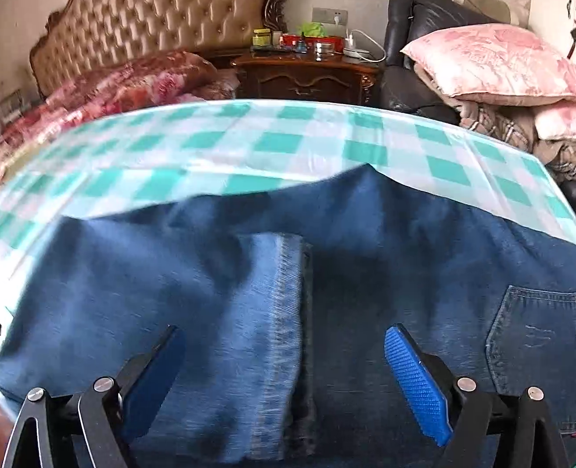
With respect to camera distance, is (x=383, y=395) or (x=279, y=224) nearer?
(x=383, y=395)

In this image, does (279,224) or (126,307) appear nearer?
(126,307)

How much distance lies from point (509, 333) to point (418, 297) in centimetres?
8.0

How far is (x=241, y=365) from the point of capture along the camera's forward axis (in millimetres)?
136

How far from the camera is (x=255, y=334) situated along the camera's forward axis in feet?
0.480

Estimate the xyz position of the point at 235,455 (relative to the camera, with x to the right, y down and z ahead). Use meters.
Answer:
(-0.027, 0.112, 0.102)

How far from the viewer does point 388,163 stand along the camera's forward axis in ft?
0.997

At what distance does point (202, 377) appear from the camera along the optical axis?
0.436 feet

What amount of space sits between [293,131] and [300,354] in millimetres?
311

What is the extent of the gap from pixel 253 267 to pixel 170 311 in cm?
6.4

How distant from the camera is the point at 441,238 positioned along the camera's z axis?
197 millimetres

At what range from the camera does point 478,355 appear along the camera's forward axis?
5.11 inches

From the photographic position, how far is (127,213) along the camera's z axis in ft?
0.753

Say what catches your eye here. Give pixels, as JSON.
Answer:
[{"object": "pocket", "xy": [540, 352]}]

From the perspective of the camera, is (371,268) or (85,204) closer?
(371,268)

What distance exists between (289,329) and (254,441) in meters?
0.065

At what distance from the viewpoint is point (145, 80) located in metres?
0.832

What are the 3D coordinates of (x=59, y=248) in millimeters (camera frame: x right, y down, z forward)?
(-229, 9, 201)
